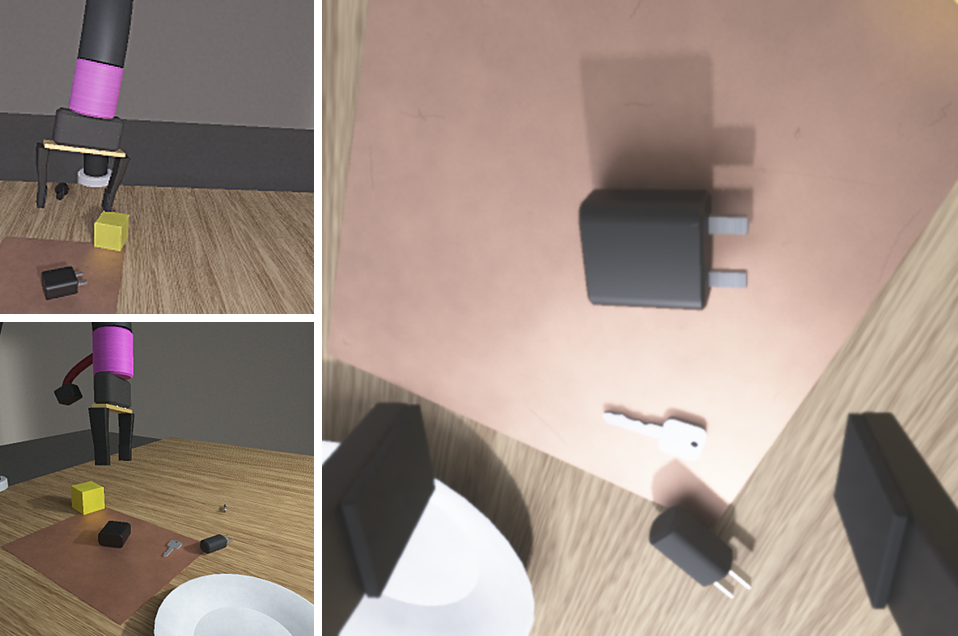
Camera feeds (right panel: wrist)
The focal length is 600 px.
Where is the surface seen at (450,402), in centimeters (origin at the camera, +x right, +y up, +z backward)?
(-9.7, -4.3, -31.5)

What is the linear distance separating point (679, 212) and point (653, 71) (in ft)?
0.17

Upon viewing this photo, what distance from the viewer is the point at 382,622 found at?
413mm

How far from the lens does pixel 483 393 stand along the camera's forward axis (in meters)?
0.31

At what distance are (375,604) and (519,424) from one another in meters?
0.20

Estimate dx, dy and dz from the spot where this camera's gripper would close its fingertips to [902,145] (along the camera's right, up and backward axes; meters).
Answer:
(0.092, 0.088, -0.083)

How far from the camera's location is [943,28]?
189mm

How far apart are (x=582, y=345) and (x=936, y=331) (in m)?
0.15

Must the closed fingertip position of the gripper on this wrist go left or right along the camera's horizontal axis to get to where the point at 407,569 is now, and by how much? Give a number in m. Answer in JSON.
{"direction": "left", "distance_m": 0.146}

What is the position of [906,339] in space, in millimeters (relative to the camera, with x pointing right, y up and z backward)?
(109, -9, -243)

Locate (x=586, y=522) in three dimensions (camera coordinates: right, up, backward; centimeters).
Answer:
(-3.0, -11.4, -33.8)

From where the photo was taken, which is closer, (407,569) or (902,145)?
(902,145)

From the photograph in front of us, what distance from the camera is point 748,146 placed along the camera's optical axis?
8.65 inches

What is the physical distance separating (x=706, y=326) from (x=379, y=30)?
0.562ft

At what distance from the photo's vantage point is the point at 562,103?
0.23 metres

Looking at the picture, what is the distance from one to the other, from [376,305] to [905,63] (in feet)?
0.81

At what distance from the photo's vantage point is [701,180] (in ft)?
0.75

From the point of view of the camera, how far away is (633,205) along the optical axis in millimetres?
217

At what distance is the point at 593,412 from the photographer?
298 mm

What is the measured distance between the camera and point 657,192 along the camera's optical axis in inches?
8.86

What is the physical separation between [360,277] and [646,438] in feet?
0.51
